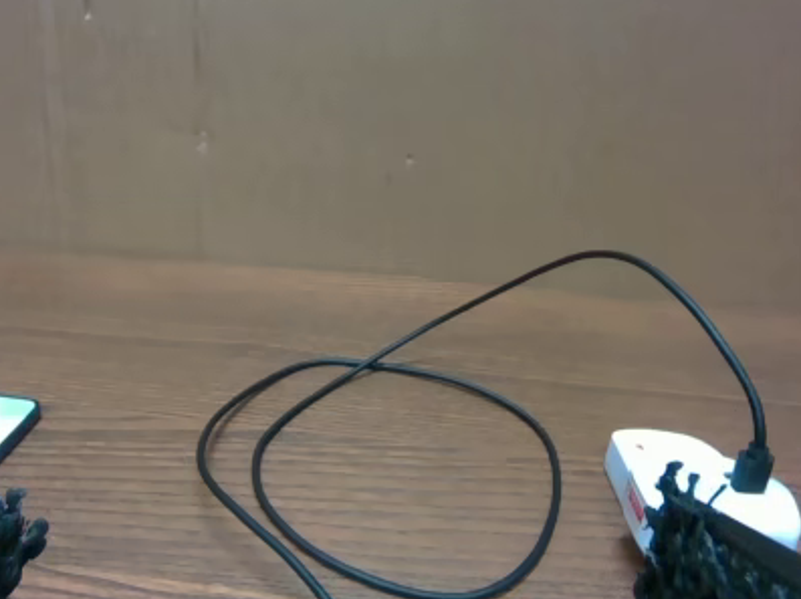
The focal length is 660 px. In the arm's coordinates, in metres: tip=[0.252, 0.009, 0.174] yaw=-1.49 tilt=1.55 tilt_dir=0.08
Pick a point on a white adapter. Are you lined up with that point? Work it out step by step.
White adapter: at (642, 448)
Where the gripper would land if lowered vertically: below the image
Error right in the image ≈ 0.181 m
Error up in the image ≈ 0.228 m
Image right, in the arm's axes = (cos(yaw), sin(yaw)) = (cos(-1.49), sin(-1.49)) = (0.081, -0.997)
Image up, in the arm's axes = (-sin(yaw), cos(yaw)) = (0.997, 0.081)
Move = error right × image right + error up × image up = 0.181 × (0.081, -0.997) + 0.228 × (0.997, 0.081) = (0.242, -0.162) m
New position = tip + move = (0.252, 0.009) + (0.242, -0.162) = (0.494, -0.153) m
Distance to move = √(0.242² + (-0.162)²) = 0.291 m
Lined up (within 0.02 m)? 0.291 ≥ 0.02, so no
